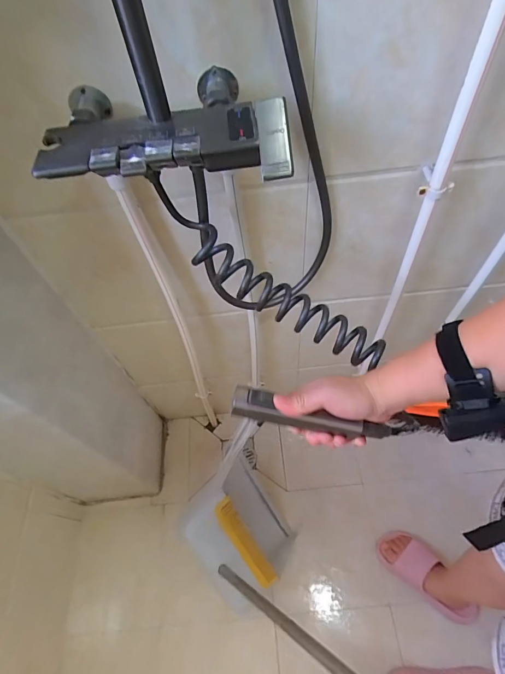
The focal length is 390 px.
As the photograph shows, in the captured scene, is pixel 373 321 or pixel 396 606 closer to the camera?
pixel 373 321

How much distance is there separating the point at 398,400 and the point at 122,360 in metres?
0.74

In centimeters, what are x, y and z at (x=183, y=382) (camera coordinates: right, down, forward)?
(-20.2, 13.3, 112.7)

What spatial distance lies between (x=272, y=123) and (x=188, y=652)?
118.0 centimetres

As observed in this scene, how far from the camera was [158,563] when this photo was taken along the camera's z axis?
1.11 meters

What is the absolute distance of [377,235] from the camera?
665mm

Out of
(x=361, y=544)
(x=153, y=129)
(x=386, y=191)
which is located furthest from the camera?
(x=361, y=544)

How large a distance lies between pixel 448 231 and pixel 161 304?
0.56m

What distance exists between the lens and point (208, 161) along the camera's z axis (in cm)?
38.1

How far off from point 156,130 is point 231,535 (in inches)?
34.03

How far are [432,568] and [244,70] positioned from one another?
115.3 centimetres

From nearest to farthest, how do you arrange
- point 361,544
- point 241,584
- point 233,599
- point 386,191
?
point 386,191 < point 241,584 < point 233,599 < point 361,544

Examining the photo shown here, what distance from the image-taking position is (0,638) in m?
0.90

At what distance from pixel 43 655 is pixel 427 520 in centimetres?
107.5

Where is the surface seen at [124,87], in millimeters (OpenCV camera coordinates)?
(-144, -281, 435)

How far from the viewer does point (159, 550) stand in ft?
3.69

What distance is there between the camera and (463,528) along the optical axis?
1088 millimetres

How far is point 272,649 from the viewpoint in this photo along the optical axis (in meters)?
0.96

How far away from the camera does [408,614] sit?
3.238 feet

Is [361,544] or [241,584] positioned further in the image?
[361,544]

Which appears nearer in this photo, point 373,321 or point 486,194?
point 486,194

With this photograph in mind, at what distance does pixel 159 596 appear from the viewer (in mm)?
1071

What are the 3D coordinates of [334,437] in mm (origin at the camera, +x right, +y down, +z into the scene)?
(89, 110, 420)
